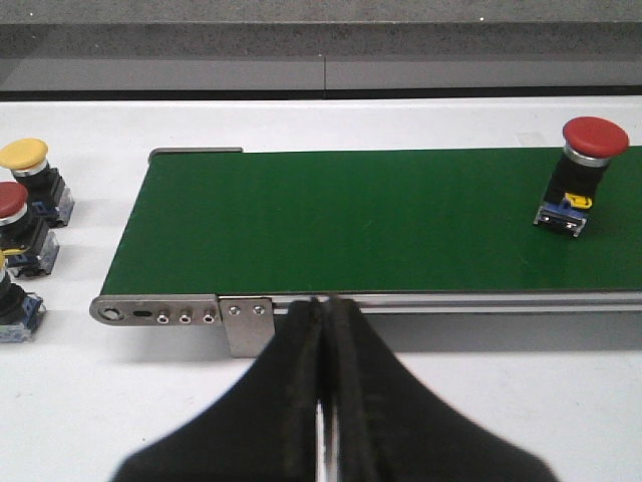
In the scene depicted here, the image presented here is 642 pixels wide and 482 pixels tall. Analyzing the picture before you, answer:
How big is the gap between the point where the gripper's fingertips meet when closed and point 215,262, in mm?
229

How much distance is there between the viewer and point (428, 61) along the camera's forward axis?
1.883 ft

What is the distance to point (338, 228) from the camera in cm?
35.7

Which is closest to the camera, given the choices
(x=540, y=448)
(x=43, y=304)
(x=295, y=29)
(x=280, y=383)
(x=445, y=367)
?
(x=280, y=383)

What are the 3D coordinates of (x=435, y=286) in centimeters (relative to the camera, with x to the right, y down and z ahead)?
(7.3, 4.2, 31.8)

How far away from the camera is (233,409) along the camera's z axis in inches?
2.63

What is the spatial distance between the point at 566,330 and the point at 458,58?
0.33m

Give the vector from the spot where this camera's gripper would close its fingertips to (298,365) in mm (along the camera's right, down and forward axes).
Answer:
(-3, -10, -36)

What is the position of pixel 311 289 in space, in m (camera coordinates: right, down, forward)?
(-0.007, 0.044, 0.317)

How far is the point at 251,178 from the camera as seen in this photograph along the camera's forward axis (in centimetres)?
39.8

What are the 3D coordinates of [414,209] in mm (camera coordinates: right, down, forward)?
(70, -9, 370)

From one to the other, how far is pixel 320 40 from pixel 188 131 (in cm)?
17.9

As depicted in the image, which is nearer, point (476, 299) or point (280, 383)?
point (280, 383)

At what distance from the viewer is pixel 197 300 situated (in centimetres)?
31.0

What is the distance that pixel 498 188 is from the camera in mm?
386

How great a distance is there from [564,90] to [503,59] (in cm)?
9.6

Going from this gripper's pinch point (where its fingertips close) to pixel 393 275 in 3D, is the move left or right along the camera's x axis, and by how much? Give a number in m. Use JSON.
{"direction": "right", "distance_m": 0.047}

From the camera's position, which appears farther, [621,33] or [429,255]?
[621,33]

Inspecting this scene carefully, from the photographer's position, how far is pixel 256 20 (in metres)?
0.54

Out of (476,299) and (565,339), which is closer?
(476,299)

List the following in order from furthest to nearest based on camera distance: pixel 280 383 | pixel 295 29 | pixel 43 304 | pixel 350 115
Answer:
pixel 350 115
pixel 295 29
pixel 43 304
pixel 280 383

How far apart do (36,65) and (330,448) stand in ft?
2.02

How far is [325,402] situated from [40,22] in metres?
0.59

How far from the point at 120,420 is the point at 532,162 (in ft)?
1.19

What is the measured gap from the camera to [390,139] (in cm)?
55.0

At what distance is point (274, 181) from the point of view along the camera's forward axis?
0.40 m

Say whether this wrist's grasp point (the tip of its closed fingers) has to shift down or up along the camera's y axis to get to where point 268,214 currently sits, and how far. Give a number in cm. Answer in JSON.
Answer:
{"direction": "up", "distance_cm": 3.8}
